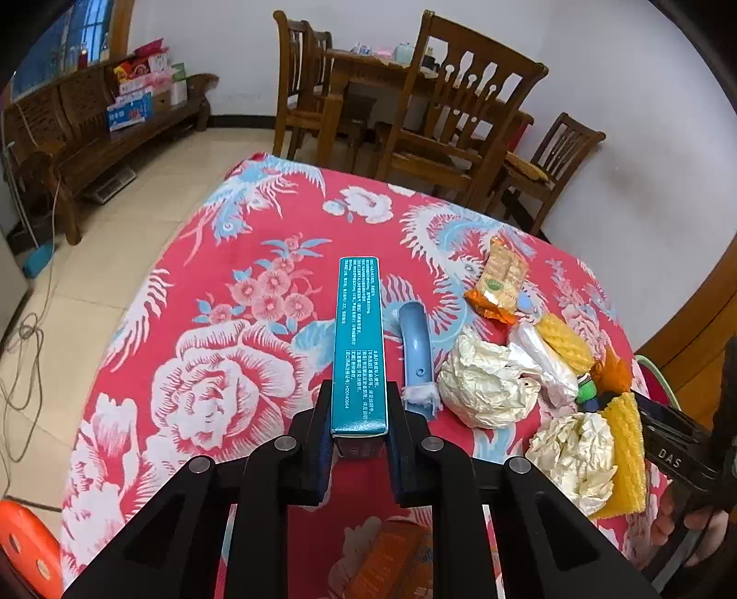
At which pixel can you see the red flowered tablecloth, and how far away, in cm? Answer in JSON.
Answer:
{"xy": [220, 383], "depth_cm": 14.2}

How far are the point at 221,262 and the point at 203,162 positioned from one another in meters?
1.805

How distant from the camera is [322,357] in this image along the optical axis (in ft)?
0.552

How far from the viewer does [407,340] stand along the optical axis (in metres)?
0.180

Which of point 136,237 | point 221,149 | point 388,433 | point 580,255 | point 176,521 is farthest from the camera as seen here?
point 221,149

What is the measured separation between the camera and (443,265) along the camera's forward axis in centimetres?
25.6

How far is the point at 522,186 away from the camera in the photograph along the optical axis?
3.964 ft

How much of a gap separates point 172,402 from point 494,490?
6.09 inches

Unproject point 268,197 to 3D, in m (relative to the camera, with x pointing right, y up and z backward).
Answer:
(-0.096, 0.120, -0.262)

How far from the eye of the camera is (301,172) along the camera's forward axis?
31.1 cm

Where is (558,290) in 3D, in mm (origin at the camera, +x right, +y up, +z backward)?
(249, 32, -297)

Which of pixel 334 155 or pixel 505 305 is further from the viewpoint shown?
pixel 334 155

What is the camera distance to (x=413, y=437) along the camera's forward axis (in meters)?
0.082

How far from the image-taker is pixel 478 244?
0.302 metres

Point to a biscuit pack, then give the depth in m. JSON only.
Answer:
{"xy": [500, 281], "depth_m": 0.225}

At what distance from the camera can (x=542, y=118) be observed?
1395 millimetres

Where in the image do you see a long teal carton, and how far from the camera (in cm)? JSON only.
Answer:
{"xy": [358, 340], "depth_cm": 11.0}

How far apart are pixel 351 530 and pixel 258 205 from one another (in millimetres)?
271

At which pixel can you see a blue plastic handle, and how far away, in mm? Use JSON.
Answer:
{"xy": [417, 340], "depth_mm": 178}

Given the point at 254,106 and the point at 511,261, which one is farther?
the point at 254,106

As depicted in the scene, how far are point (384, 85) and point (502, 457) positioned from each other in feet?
3.600

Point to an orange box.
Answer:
(395, 562)
